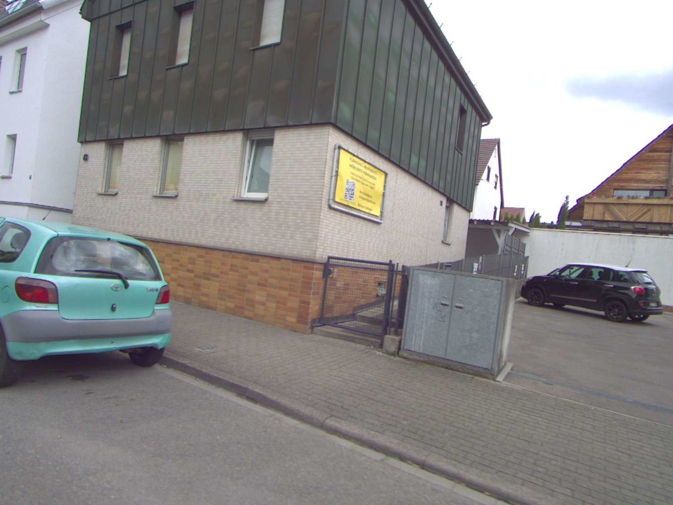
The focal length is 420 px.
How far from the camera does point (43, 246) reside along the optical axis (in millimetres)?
3899

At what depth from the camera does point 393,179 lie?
9.30 m

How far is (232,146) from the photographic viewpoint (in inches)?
329

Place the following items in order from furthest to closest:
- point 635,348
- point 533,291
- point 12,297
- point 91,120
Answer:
point 533,291, point 91,120, point 635,348, point 12,297

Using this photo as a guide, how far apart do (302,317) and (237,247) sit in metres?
2.06

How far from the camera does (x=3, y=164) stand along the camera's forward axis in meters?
14.3

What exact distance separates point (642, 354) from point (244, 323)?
25.5ft

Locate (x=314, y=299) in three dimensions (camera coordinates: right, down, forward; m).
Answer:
(-0.37, 0.78, 7.13)

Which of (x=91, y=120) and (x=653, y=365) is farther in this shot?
(x=91, y=120)

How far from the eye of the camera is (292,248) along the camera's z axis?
24.1 feet

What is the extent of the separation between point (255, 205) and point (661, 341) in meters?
9.76

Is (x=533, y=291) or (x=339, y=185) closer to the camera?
(x=339, y=185)

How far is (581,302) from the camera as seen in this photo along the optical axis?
13.2 meters

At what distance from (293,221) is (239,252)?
133 centimetres

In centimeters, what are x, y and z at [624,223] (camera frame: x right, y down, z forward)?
(1673, -162, 2376)

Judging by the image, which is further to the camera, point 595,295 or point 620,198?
point 620,198

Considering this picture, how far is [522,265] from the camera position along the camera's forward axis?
17.7 metres

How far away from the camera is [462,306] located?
570cm

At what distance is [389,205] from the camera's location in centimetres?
923

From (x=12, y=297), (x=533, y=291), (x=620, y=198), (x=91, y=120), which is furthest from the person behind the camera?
(x=620, y=198)

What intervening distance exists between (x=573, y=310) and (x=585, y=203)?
15.1 meters

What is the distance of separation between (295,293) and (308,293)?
0.94 ft

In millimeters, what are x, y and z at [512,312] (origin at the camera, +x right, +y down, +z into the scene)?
(2491, 823, 5816)
